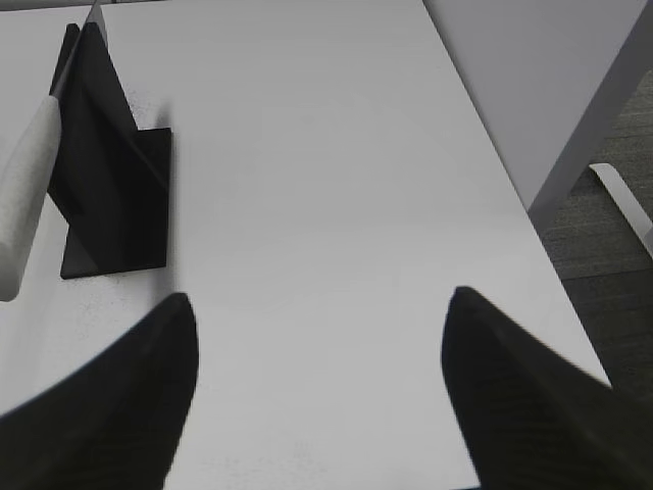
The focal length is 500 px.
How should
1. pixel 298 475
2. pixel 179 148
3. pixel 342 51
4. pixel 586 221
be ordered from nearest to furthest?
pixel 298 475 → pixel 179 148 → pixel 342 51 → pixel 586 221

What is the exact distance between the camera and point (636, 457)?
0.204ft

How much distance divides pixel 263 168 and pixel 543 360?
0.40 m

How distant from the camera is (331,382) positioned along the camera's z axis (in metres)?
0.35

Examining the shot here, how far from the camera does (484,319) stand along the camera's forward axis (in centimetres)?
9.9

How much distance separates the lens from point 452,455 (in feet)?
1.06

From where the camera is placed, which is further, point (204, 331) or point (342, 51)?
point (342, 51)

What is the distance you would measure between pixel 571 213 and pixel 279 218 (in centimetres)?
105.9

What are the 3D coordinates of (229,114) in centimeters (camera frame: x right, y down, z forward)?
(-10.0, -11.2, 50.3)

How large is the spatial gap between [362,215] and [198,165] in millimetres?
160

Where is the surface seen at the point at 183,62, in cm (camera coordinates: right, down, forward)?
(-15.8, -17.8, 54.7)

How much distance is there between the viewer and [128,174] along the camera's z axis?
41.5cm

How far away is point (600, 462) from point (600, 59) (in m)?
0.32

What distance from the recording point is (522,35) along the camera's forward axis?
0.41 m

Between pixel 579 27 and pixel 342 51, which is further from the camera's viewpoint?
pixel 342 51

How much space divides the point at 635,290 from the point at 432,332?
3.222ft

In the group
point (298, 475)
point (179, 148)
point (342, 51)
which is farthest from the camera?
point (342, 51)

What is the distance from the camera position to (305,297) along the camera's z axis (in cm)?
38.7

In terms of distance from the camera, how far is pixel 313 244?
16.34 inches

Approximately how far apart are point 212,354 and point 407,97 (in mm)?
323

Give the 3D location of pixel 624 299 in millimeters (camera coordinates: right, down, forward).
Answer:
(659, 163, 1123)

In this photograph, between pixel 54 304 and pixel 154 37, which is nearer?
pixel 54 304

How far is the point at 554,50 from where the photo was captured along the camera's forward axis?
1.208ft
